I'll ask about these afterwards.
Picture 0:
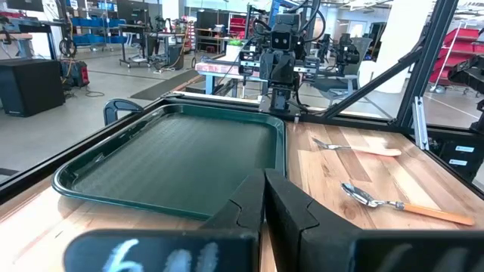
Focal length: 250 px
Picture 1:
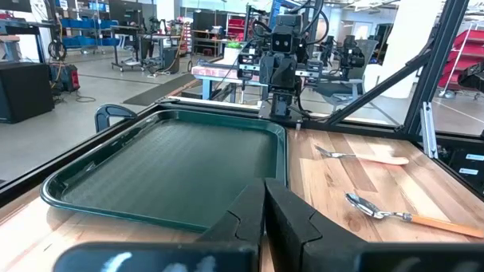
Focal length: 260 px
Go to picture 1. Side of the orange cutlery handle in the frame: right.
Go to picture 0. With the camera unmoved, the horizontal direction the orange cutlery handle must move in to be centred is left.
